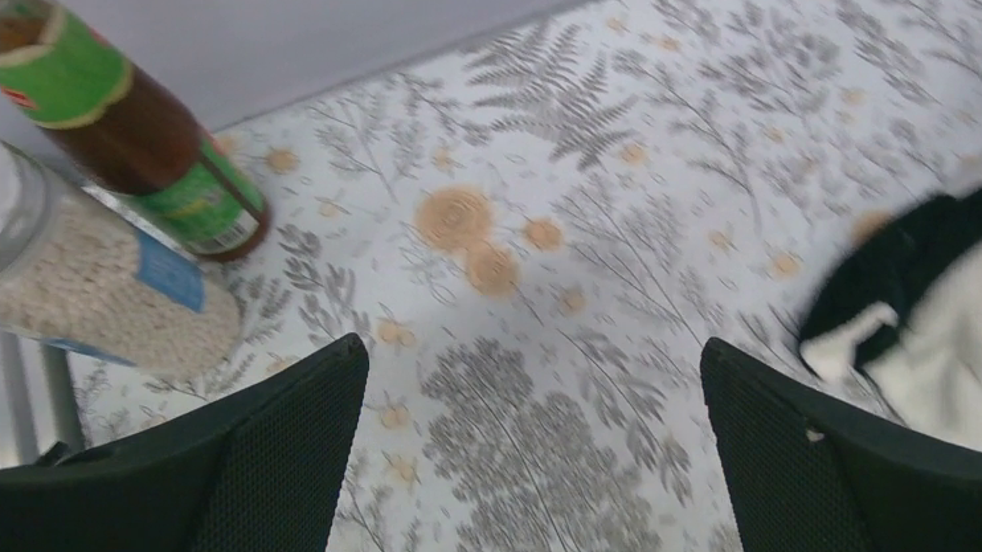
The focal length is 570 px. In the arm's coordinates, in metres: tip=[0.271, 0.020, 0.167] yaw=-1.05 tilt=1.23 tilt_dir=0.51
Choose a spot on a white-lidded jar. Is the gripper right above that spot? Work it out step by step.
White-lidded jar: at (90, 287)
Going straight down, the gripper lands at: (536, 423)
Error right in the picture ~ -0.172 m
Error up in the picture ~ 0.039 m
Picture right, in the arm's axes = (cos(yaw), sin(yaw)) = (cos(-1.05), sin(-1.05)) = (0.498, -0.867)
Picture up, in the arm's axes = (-sin(yaw), cos(yaw)) = (0.867, 0.498)
Move = error right * picture right + error up * picture up = -0.172 * (0.498, -0.867) + 0.039 * (0.867, 0.498) = (-0.052, 0.169) m
Goal = tip + move = (0.271, 0.020) + (-0.052, 0.169) = (0.219, 0.189) m
Distance to move = sqrt((-0.052)**2 + 0.169**2) = 0.177 m
Lined up (within 0.02 m)? 0.177 >= 0.02, so no
